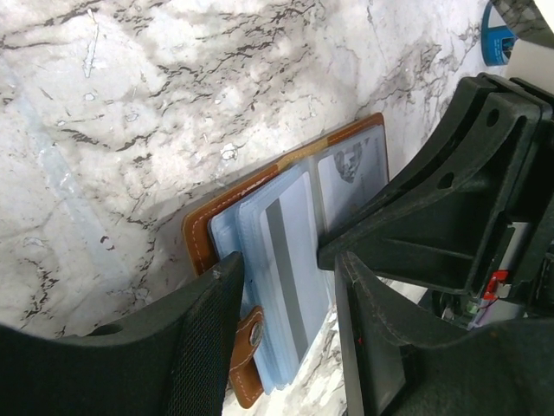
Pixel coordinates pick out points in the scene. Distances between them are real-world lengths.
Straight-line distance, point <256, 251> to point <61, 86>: 8.8 centimetres.
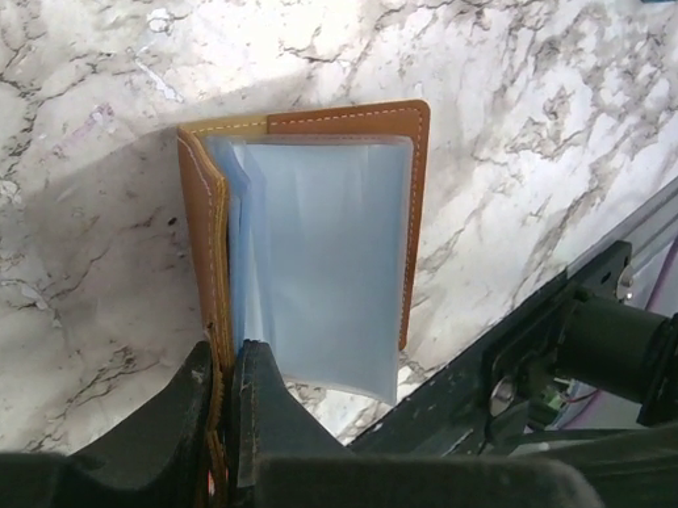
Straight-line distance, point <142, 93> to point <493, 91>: 19.7 centimetres.
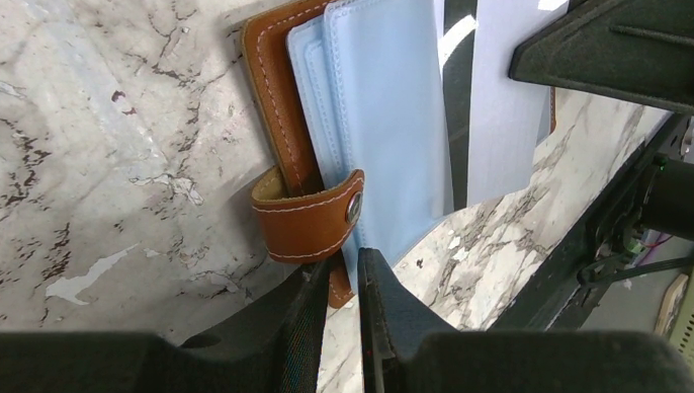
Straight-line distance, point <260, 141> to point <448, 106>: 7.4 centimetres.
